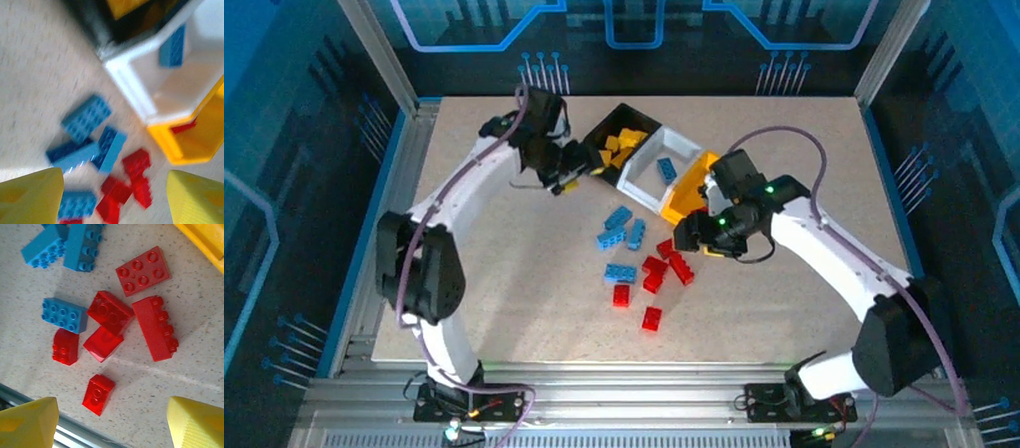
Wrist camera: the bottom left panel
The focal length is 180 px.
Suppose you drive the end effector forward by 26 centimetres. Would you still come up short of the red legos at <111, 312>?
no
